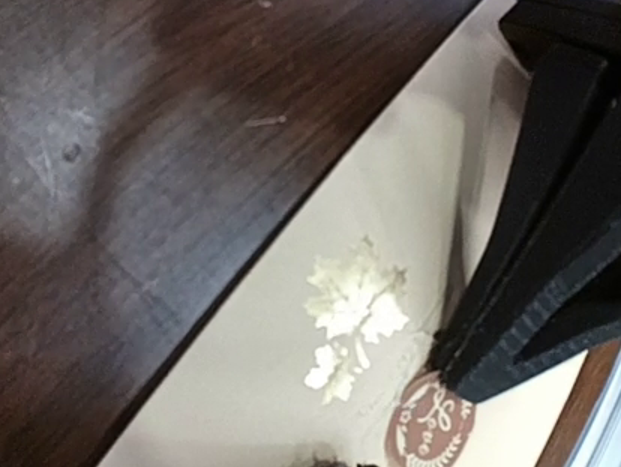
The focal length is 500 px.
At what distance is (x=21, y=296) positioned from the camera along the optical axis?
0.073m

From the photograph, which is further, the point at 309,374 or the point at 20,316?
the point at 309,374

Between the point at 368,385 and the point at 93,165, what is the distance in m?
0.070

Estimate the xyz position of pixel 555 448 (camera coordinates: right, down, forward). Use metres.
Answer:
(0.080, 0.072, 0.144)

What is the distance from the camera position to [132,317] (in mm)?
82

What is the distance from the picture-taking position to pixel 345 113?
0.348 feet

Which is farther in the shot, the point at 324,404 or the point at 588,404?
the point at 588,404

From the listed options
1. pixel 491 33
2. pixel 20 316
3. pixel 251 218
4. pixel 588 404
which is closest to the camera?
pixel 20 316

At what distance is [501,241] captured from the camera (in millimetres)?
98

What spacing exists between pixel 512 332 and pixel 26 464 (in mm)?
94

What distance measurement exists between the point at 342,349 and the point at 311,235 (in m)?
0.024

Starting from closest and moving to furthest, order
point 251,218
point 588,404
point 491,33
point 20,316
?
1. point 20,316
2. point 251,218
3. point 491,33
4. point 588,404

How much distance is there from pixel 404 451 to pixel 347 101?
81 mm

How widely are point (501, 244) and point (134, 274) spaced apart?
0.071m

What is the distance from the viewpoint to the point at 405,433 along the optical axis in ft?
0.361

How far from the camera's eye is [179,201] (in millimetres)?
87

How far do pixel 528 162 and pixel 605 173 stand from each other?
0.062 feet

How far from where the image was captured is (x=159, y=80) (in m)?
0.086

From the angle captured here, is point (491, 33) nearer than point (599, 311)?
No

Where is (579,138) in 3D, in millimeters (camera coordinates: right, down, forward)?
(53, -19, 88)

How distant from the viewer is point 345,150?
106mm

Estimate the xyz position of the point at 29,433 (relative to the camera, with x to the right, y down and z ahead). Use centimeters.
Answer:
(-4.7, 3.3, 7.2)

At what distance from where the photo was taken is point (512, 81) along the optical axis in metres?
0.135
